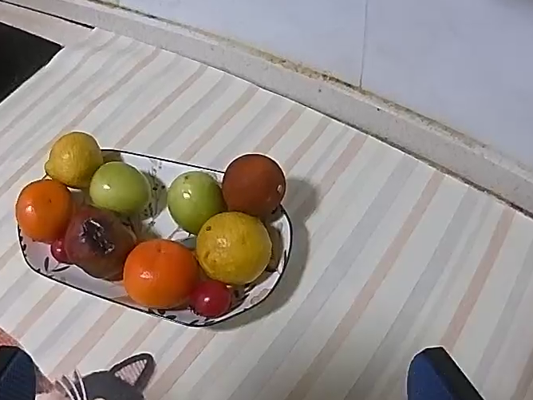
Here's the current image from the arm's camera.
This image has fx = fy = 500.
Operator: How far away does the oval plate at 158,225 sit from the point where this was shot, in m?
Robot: Maybe 0.481 m.
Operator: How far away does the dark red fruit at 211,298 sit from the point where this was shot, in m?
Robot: Maybe 0.394 m.
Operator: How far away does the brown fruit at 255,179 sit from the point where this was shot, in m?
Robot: Maybe 0.413 m.
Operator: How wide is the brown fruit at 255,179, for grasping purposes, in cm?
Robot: 5.4 cm, roughly.
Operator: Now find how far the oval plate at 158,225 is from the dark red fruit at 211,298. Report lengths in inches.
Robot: Straight line: 4.6 in.
